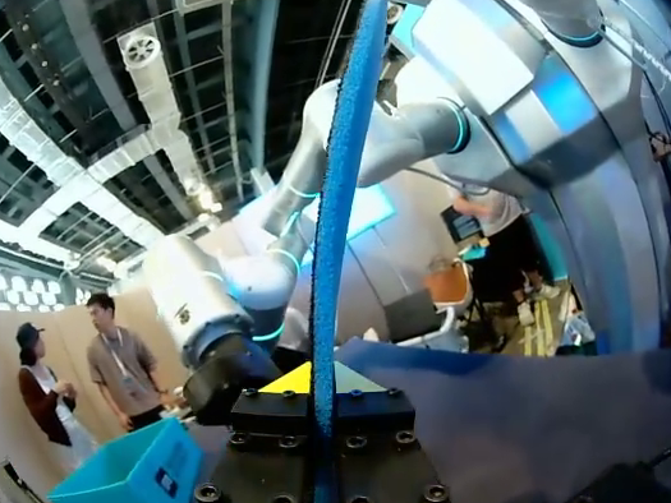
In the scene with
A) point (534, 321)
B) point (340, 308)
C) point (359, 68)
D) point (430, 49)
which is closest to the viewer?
point (359, 68)

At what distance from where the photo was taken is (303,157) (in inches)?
18.32

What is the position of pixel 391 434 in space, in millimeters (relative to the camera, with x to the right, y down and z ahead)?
(18, 55, 67)

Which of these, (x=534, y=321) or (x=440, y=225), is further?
(x=440, y=225)

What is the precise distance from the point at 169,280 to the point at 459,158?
1.959 feet

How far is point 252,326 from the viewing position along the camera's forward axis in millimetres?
283

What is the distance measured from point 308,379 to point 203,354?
19.4 cm

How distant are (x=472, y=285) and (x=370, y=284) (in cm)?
85.3

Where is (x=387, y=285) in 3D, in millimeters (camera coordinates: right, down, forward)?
(433, 277, 2192)

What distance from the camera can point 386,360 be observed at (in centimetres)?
66.9

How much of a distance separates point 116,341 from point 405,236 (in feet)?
8.09

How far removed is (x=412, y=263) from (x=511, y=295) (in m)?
1.01

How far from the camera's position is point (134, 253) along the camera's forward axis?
5282mm

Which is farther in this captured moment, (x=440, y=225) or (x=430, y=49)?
(x=440, y=225)

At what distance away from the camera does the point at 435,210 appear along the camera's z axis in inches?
103.80

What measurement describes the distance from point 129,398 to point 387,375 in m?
1.79

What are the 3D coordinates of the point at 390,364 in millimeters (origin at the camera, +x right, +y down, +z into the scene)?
(142, 285, 634)

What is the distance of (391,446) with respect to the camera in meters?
0.06

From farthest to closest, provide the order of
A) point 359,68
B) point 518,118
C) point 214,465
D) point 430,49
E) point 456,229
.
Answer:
point 456,229 > point 214,465 > point 430,49 > point 518,118 > point 359,68

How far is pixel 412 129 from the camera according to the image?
42.1 cm

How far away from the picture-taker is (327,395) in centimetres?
7.7

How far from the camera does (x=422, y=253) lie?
2390 mm

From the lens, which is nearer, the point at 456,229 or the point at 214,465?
the point at 214,465
